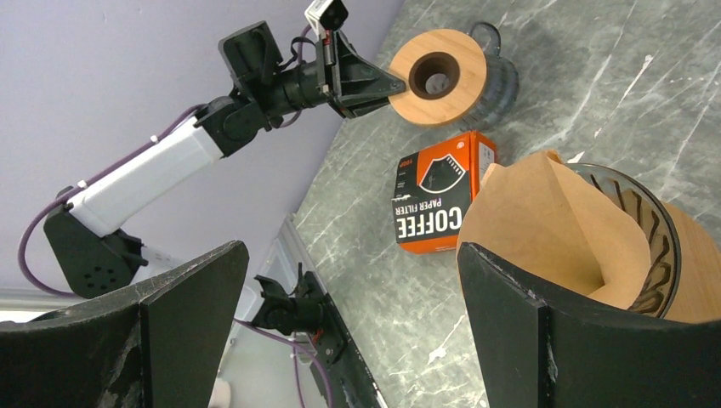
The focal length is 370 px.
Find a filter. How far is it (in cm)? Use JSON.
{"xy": [553, 229], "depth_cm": 23.8}
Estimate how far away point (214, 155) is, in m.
0.47
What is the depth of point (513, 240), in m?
0.24
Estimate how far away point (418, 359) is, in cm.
51.5
